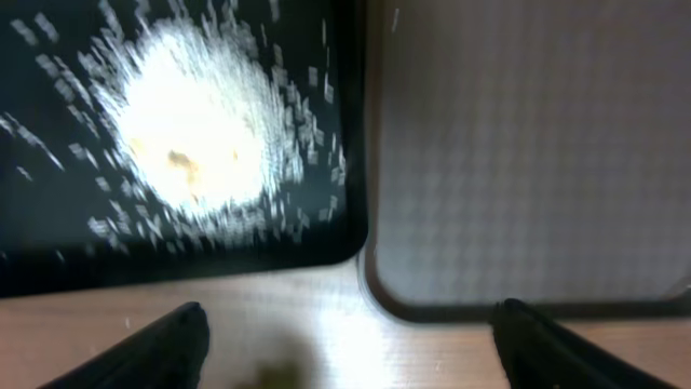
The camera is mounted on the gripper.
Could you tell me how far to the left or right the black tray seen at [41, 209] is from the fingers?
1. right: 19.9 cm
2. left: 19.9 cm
2. left: 19.9 cm
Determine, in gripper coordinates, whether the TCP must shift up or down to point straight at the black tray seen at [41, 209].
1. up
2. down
2. down
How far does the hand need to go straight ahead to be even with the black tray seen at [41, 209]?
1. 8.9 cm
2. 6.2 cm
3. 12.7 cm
3. 12.7 cm
